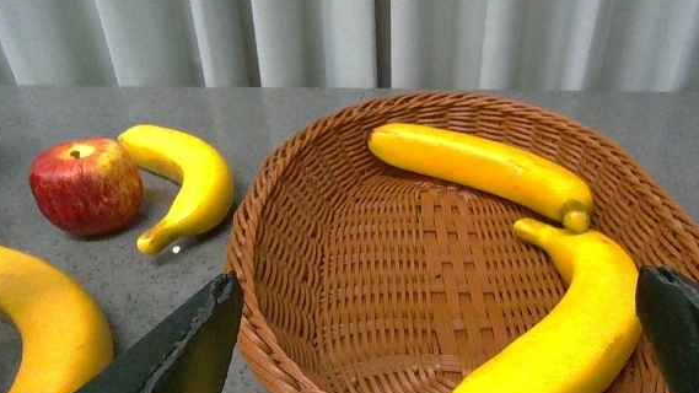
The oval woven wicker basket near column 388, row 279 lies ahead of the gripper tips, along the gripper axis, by 16.0 cm.
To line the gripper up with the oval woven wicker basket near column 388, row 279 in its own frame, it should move 0.6 cm to the left and 14.6 cm down.
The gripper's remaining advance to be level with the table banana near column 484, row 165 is 24.9 cm.
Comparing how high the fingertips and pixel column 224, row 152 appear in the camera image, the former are lower.
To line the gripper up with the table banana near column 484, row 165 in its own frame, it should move 6.7 cm to the right and 11.2 cm down.
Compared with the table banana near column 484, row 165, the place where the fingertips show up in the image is lower.
